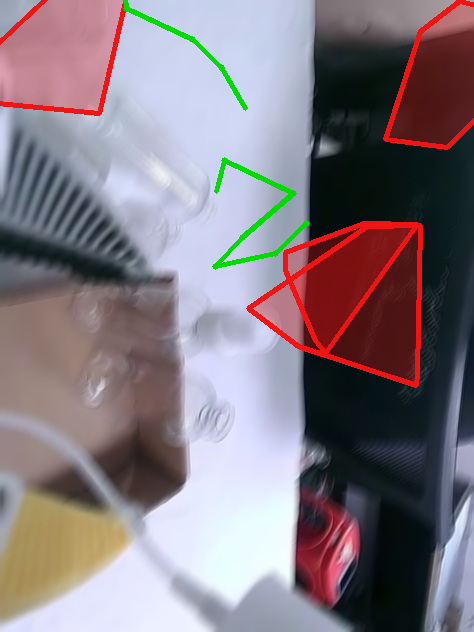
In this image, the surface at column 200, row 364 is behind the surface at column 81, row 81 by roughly 97 millimeters.
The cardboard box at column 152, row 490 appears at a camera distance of 302 millimeters.
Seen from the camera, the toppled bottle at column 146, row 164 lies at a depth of 281 millimeters.
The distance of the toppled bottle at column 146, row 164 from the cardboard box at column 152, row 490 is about 214 millimeters.
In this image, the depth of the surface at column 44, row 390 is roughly 265 millimeters.
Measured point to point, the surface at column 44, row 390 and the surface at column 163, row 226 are 126 millimeters apart.
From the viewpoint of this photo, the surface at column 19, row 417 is 260 millimeters away.
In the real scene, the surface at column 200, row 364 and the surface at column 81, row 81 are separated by 201 millimeters, point to point.
